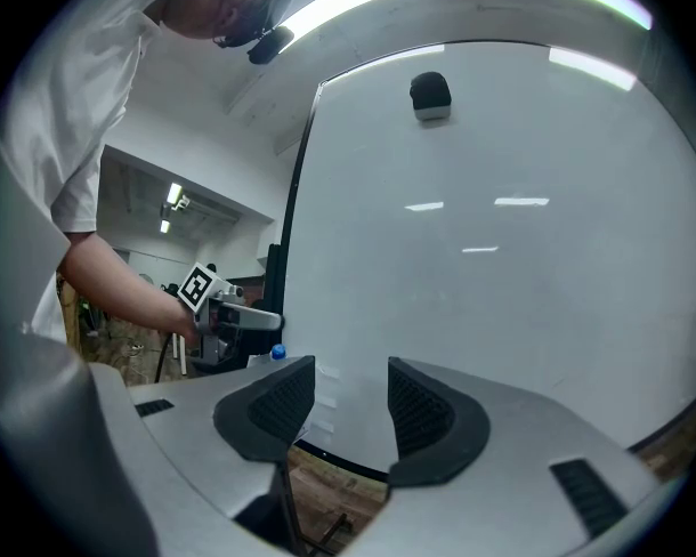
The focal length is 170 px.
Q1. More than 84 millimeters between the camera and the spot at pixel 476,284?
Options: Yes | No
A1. Yes

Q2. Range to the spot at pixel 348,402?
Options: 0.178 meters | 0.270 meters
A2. 0.178 meters

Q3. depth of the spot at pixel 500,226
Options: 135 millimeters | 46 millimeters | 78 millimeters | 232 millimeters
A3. 135 millimeters

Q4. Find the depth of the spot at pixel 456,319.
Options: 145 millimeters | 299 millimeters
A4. 145 millimeters

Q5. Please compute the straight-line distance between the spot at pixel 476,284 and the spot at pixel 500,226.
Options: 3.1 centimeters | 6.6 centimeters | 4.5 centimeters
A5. 6.6 centimeters

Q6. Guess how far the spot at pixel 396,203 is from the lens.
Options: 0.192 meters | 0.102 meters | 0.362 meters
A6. 0.192 meters

